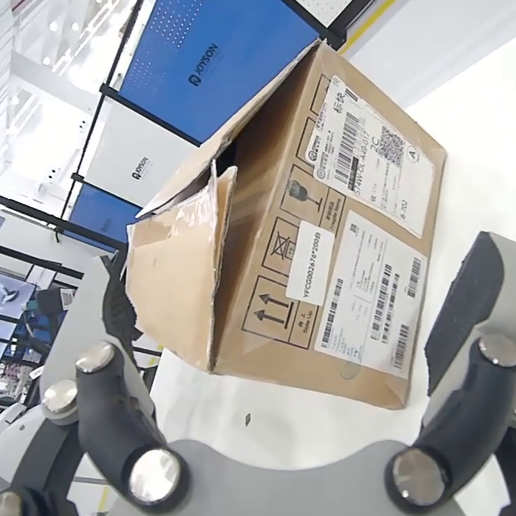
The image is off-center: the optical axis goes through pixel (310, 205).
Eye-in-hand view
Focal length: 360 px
Taking the camera as the origin, where is the white sticker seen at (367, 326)? Express it as x, y, z in metres along x right, y down, z forward. (0.046, 0.072, 0.253)
What would the coordinates of the white shipping label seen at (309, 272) be in the camera's reference frame (x right, y down, z forward), in metres? (0.004, 0.032, 0.232)
With the camera at the origin and axes x right, y down, z forward, what are the coordinates of the round metal disc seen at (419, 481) in metres? (0.019, 0.040, 0.055)
